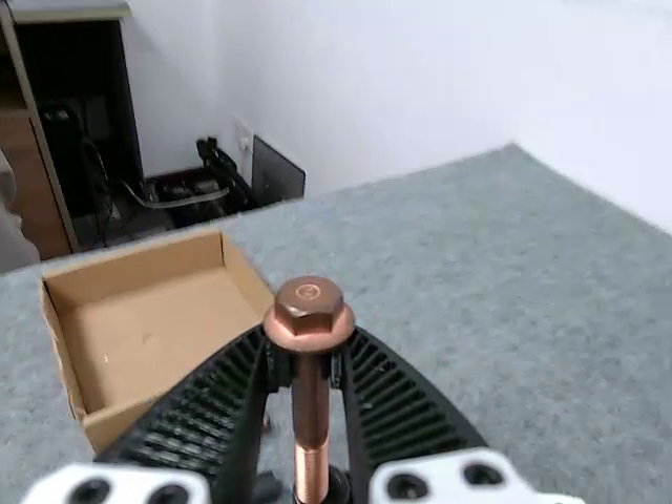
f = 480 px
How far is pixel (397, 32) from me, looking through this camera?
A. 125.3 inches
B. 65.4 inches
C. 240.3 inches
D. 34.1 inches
D. 34.1 inches
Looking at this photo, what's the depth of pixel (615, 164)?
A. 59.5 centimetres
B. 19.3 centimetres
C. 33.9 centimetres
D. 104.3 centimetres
A. 59.5 centimetres
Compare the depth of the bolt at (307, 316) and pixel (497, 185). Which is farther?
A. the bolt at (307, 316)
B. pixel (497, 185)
B. pixel (497, 185)
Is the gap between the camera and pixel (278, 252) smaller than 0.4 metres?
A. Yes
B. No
B. No
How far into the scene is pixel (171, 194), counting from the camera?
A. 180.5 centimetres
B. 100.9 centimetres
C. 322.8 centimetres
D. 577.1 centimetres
A. 180.5 centimetres
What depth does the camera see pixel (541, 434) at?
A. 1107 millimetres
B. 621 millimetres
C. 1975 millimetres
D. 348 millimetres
D. 348 millimetres
